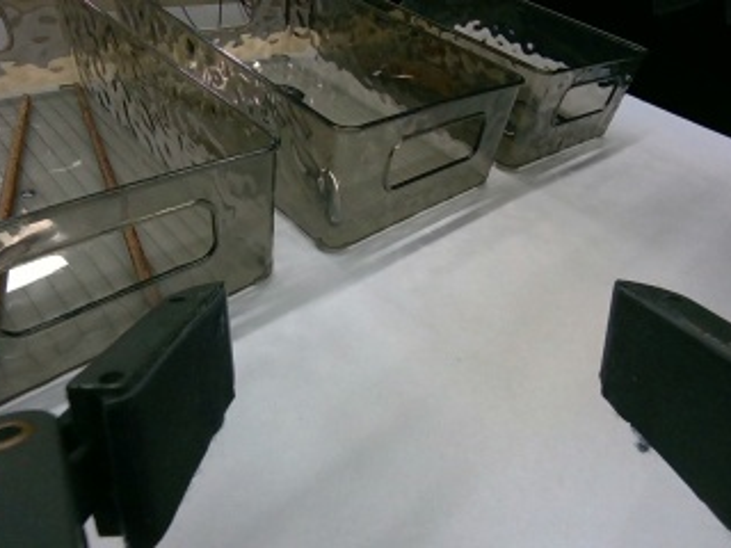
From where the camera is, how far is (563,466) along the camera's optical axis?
0.198 meters

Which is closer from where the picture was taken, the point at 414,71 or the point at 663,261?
the point at 663,261

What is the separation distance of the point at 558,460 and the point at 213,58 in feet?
0.889

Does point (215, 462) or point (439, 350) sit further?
point (439, 350)

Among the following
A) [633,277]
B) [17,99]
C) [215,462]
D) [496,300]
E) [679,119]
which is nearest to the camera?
[215,462]

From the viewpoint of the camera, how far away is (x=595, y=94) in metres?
0.384

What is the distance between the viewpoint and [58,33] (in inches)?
13.85

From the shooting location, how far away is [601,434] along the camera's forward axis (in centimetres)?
21.2

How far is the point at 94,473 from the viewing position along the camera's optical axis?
0.220 ft

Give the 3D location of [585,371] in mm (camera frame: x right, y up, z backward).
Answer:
(108, -47, -238)

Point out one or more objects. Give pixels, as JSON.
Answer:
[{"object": "chopsticks", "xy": [3, 215]}]

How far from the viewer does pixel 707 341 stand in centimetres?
7.0

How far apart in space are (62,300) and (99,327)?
4.3 centimetres

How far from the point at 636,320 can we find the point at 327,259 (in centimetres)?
20.3

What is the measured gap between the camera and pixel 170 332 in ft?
0.262

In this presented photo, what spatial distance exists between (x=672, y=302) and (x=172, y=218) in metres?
0.255

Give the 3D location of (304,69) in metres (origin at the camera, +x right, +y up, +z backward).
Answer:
(-0.056, 0.191, -0.464)

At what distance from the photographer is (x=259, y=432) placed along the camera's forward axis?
0.193 m
